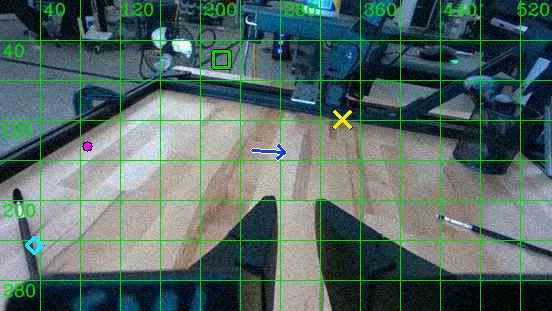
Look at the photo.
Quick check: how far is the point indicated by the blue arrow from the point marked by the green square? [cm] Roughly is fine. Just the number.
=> 339
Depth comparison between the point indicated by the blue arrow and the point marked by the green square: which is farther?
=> point marked by the green square
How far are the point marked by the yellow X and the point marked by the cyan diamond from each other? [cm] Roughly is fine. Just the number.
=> 51
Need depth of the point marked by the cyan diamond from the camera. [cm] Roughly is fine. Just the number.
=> 26
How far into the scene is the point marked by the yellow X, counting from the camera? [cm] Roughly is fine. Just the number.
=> 60
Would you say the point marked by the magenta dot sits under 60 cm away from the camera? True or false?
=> true
